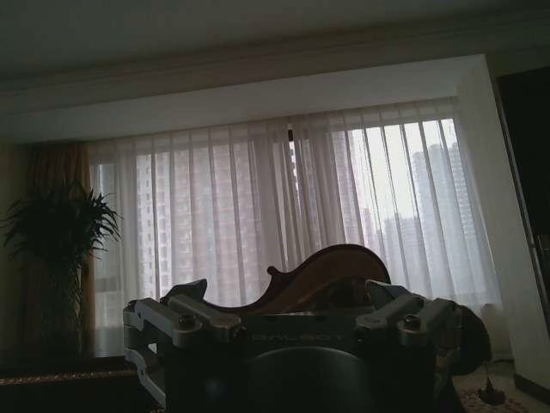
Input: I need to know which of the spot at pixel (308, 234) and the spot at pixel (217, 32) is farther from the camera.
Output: spot at pixel (308, 234)
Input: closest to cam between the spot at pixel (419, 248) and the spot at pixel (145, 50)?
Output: spot at pixel (145, 50)
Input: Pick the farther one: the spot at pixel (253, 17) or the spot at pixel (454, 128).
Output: spot at pixel (454, 128)
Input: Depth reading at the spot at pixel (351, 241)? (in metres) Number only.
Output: 3.01
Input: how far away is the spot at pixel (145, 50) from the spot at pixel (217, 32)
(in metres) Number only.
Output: 0.53
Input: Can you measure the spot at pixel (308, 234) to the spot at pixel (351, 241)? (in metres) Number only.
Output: 0.39
